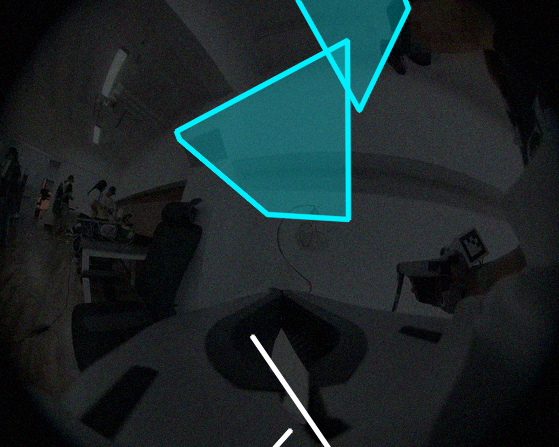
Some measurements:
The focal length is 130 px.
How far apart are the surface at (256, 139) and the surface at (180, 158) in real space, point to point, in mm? Approximately 1035 millimetres.
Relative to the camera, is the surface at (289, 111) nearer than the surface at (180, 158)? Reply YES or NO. YES.
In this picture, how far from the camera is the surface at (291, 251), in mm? Approximately 743 millimetres.
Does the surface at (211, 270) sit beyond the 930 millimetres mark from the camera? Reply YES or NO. NO.
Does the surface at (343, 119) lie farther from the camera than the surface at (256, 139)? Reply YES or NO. NO.
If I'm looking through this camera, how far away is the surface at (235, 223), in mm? Approximately 900 millimetres.
